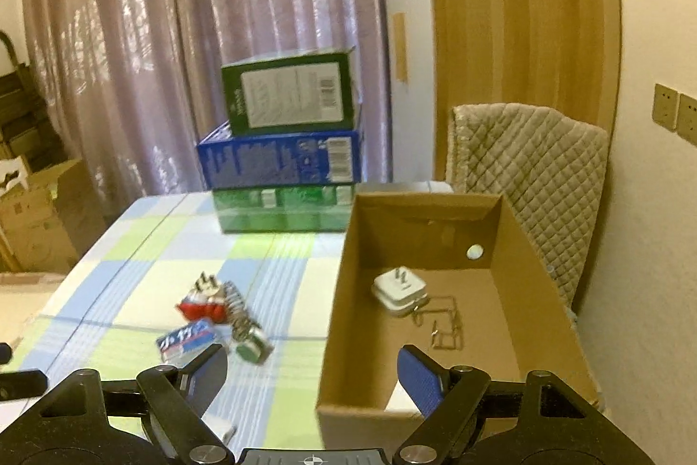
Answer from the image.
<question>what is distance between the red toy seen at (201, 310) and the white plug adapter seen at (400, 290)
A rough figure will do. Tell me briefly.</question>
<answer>It comes to 0.27 m.</answer>
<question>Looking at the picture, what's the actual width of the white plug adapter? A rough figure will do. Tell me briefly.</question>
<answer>I'd say 0.06 m.</answer>
